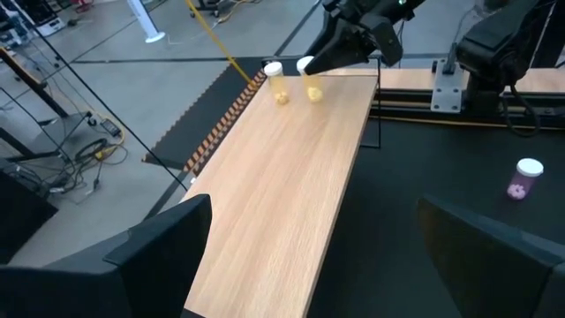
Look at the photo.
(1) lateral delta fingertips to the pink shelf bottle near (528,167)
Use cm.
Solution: Right: 31.0cm.
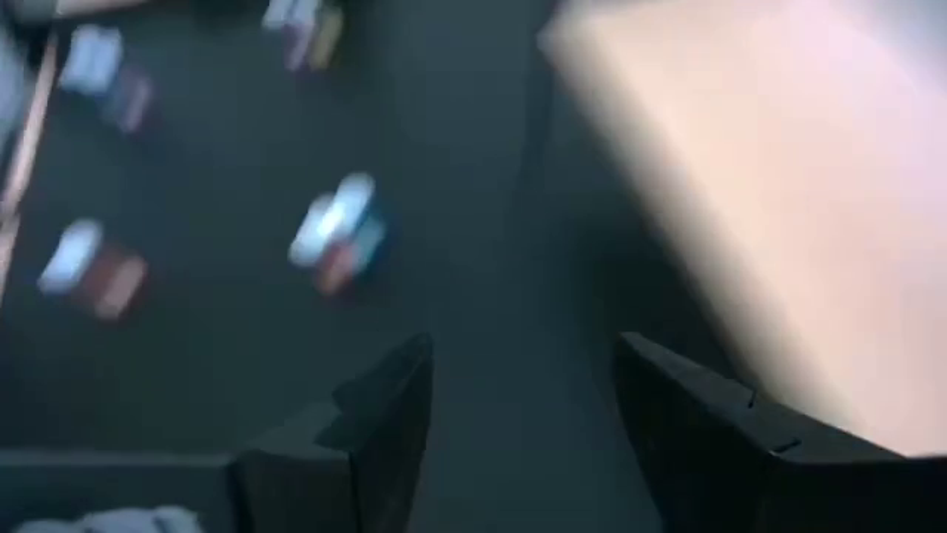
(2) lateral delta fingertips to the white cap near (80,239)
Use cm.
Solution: Left: 30.2cm.
